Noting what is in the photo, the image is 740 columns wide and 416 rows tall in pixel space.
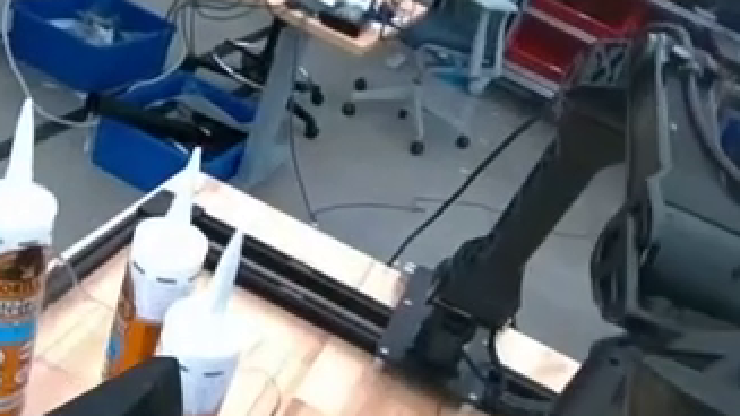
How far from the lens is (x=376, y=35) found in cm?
217.6

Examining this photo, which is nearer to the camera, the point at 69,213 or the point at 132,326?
the point at 132,326

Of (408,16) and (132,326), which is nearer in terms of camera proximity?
(132,326)

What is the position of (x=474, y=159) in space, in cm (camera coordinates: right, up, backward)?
(54.3, 25.0, -391.4)

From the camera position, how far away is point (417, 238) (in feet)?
9.745

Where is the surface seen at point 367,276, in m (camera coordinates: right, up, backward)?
(-0.004, -0.091, -0.950)

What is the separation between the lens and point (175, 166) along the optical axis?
246.3 centimetres

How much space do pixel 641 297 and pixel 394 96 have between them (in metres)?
3.561

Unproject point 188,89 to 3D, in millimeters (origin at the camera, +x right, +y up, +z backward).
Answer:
(-717, 465, -2910)

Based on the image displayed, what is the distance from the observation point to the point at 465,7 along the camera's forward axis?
11.787ft

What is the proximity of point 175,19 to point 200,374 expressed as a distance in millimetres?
3179

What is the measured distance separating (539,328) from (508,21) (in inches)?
64.32

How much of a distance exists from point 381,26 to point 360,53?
0.224 meters

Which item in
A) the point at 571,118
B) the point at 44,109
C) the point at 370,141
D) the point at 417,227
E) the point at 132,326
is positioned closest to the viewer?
the point at 132,326

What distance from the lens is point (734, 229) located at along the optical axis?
0.362 meters

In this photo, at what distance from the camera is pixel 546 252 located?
3.366 meters

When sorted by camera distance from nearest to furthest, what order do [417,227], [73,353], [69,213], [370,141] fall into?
[73,353]
[69,213]
[417,227]
[370,141]

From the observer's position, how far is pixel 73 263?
2.463 ft

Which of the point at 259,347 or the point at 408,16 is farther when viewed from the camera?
the point at 408,16

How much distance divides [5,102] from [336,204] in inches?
50.66

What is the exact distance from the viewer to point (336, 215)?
288.8 centimetres

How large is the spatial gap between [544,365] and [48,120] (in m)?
2.283

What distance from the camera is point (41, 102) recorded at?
2.737 meters
